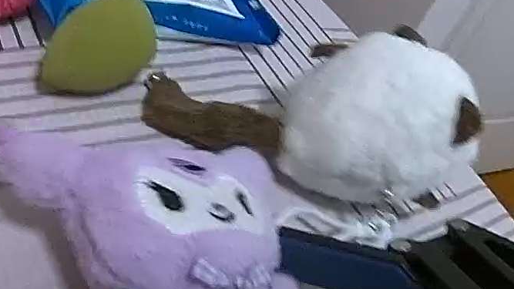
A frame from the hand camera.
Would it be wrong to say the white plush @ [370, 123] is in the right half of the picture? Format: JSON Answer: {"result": "no"}
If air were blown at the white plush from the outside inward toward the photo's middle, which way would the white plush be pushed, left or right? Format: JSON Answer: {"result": "left"}
